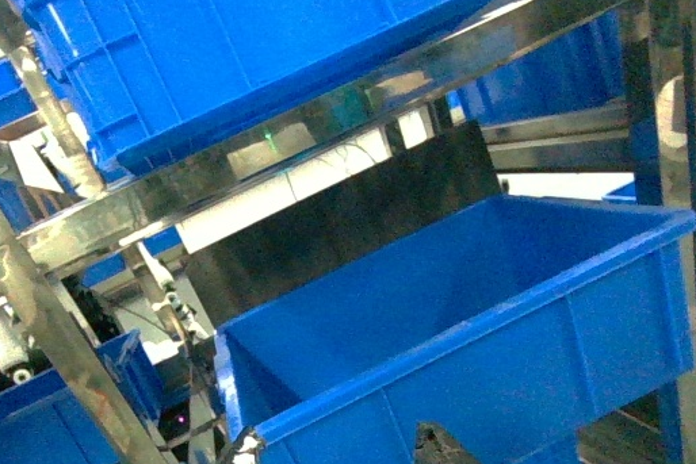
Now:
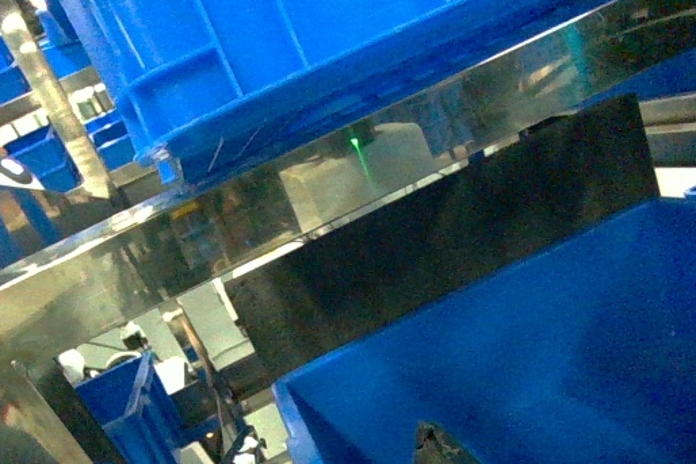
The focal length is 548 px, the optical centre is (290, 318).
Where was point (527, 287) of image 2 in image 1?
[402, 259]
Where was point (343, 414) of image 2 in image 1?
[267, 352]
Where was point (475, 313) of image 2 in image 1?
[364, 278]
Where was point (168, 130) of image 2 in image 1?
[115, 152]
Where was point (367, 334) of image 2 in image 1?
[284, 294]
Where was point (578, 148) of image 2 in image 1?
[438, 158]
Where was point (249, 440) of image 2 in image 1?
on the gripper
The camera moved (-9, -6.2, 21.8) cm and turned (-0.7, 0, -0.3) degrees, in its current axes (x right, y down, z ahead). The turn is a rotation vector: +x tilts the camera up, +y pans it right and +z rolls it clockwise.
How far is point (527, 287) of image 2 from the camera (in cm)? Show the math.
Match in image 1: (402, 259)
Lens distortion: small
Without the rotation = (402, 259) rotated by (0.7, 0, 0.3) degrees = (402, 253)
Disparity in x = 402 − 527 = -125 px
Pixels from centre = 402 − 290 = 112 px
Depth = (focal length × move right − pixels from centre × move ahead) / disparity = (548 × (-9) − 112 × 21.8) / (-125) = (-4932 − 2441.6) / (-125) = -7373.6 / (-125) = 59.0 cm
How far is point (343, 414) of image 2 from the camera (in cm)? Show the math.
Match in image 1: (267, 352)
Lens distortion: small
Without the rotation = (267, 352) rotated by (0.7, 0, 0.3) degrees = (267, 345)
Disparity in x = 267 − 343 = -76 px
Pixels from centre = 267 − 290 = -23 px
Depth = (focal length × move right − pixels from centre × move ahead) / disparity = (548 × (-9) − (-23) × 21.8) / (-76) = (-4932 − (-501.4)) / (-76) = -4430.6 / (-76) = 58.3 cm
